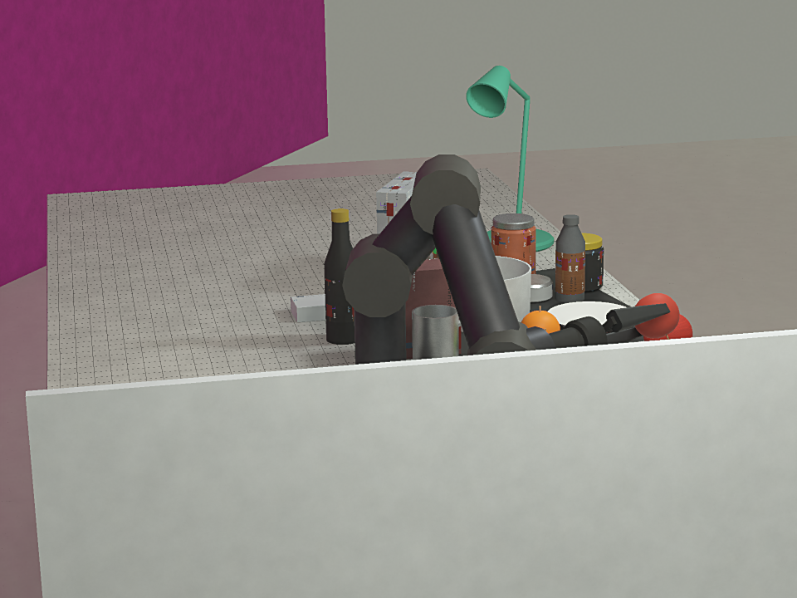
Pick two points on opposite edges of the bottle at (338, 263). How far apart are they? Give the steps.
Actual span ≈ 23.6 cm
Edges: (337, 208), (340, 344)
Span in pixels = √((340 - 337)² + (344 - 208)²) = 136 px
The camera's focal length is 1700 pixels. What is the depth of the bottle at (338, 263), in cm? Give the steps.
Depth = focal length × actual span / span in pixels = 1700 × 23.6 / 136 = 295.0 cm
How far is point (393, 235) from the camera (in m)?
2.585
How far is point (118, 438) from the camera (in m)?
2.176
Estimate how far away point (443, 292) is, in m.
2.841
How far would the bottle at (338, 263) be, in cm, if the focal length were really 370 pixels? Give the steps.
Depth = focal length × actual span / span in pixels = 370 × 23.6 / 136 = 64.2 cm
